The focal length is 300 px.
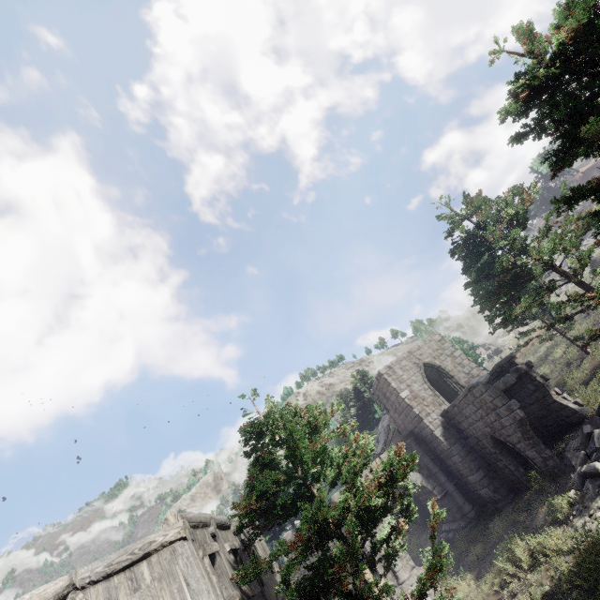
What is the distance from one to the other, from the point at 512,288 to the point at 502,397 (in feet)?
17.1

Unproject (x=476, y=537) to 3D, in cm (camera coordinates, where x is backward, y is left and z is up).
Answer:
(-1611, -949, -1276)

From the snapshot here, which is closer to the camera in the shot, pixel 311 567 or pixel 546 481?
pixel 311 567

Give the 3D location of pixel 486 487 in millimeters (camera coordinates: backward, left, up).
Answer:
(-17031, -10565, -10618)

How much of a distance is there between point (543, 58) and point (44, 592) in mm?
15383

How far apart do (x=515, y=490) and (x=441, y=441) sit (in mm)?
4158

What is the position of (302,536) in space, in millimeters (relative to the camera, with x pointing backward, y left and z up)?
(-7199, -56, -5681)

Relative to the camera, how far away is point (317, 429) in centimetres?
962

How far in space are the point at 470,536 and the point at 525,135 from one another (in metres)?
20.0

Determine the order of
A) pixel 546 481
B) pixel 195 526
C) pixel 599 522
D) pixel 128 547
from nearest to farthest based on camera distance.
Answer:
pixel 128 547 < pixel 195 526 < pixel 599 522 < pixel 546 481

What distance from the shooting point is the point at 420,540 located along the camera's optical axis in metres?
23.4

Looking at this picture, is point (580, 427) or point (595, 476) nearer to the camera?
point (595, 476)

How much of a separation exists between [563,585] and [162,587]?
11.5 meters

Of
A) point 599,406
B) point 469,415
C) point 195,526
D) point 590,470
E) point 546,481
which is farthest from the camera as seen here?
point 469,415

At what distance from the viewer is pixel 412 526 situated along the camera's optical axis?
26.7 m

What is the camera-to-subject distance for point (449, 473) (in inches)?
779

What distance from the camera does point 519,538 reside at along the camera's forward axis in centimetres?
1275

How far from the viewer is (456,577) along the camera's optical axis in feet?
48.2

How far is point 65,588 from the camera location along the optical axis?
5977 millimetres

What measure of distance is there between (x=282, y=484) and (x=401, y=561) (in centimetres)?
1441

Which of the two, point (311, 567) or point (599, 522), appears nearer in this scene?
point (311, 567)

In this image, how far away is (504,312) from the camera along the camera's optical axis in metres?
14.5

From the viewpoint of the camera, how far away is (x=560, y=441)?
15.4 metres
